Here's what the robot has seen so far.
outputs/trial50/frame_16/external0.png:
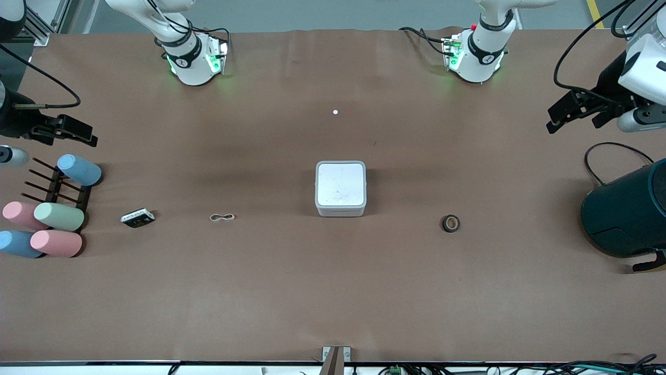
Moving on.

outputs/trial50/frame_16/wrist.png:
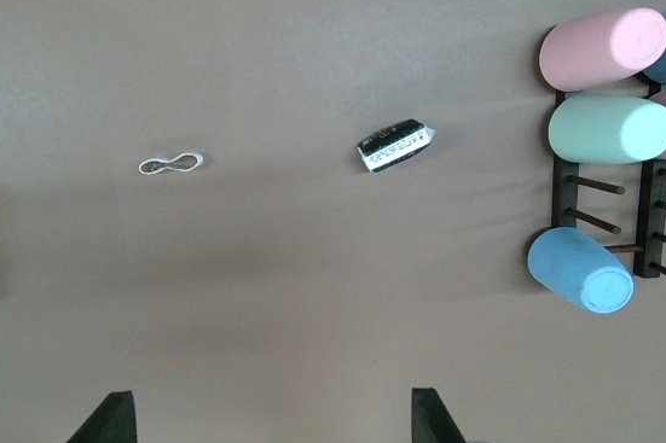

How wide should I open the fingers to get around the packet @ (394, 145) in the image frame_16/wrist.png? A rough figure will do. 40 mm
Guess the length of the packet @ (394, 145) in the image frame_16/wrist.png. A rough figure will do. 82 mm
